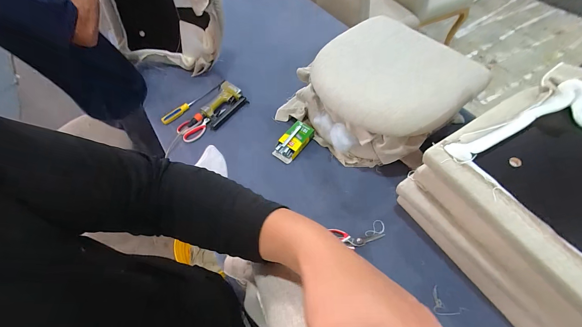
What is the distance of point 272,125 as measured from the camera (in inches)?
36.56

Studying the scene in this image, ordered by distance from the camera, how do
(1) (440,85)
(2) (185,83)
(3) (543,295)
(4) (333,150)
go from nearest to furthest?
(3) (543,295)
(1) (440,85)
(4) (333,150)
(2) (185,83)

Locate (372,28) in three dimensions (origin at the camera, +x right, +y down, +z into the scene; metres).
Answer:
(0.278, -0.458, 0.838)

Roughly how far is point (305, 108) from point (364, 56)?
0.857 feet

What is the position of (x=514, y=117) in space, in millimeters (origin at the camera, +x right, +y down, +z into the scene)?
(493, -102, 545)

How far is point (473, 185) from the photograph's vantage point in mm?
485

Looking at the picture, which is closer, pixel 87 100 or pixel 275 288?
pixel 275 288

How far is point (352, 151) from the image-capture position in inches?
31.49

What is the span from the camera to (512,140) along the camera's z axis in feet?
1.698

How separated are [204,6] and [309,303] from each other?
3.218 ft

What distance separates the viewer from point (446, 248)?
2.137 ft

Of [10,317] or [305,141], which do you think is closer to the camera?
[10,317]

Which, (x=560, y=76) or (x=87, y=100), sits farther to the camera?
(x=87, y=100)

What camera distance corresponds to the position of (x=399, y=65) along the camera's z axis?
0.723 metres

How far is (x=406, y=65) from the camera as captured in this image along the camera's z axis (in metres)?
0.722

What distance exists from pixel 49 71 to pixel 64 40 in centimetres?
16.9

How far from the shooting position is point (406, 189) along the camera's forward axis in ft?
2.094

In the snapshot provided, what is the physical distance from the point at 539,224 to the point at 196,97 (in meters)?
1.071

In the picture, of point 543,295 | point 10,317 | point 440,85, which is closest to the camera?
point 10,317

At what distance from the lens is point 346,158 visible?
804 millimetres

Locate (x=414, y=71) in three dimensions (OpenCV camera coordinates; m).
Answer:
(0.356, -0.265, 0.713)

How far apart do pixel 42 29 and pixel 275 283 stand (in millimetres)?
925

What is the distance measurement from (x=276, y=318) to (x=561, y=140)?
2.194 feet
